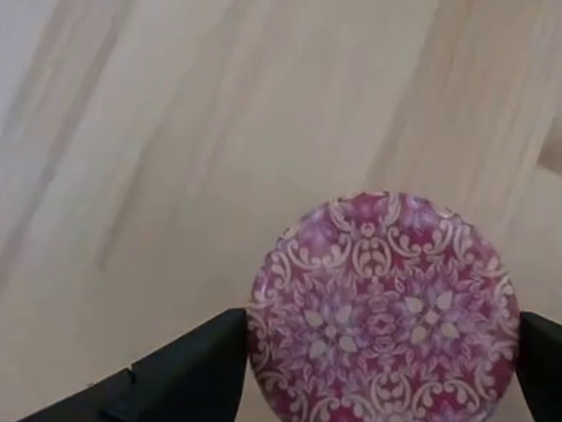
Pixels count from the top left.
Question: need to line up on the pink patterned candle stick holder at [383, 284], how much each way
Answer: About 0.1 inches to the left and 0.6 inches up.

